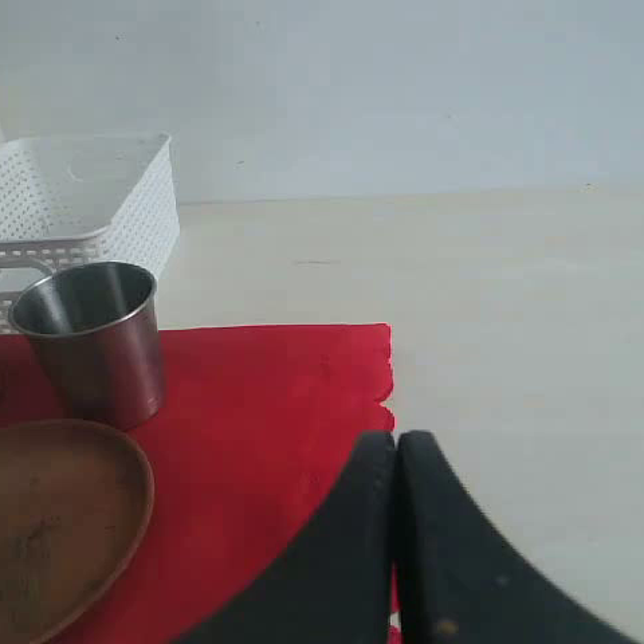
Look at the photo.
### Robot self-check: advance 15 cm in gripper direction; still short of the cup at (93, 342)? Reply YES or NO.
YES.

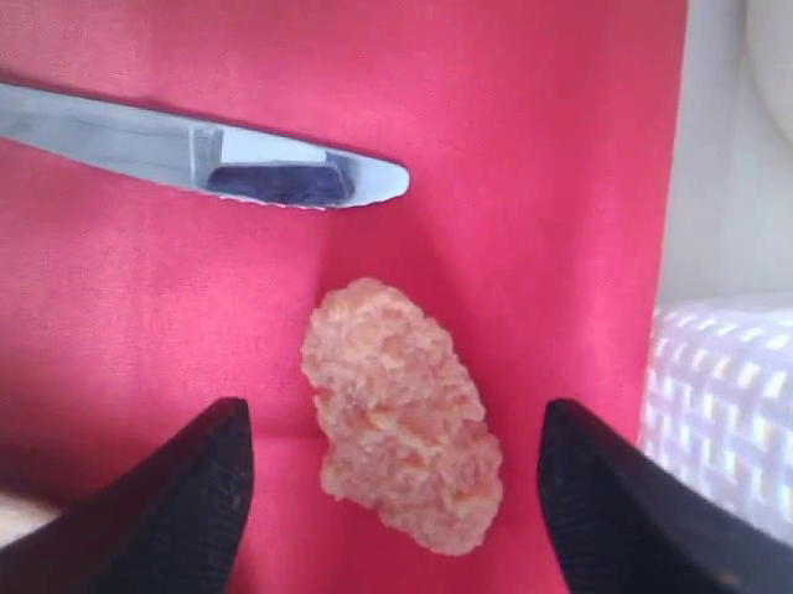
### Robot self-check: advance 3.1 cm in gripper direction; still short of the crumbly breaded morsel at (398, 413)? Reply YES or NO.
NO.

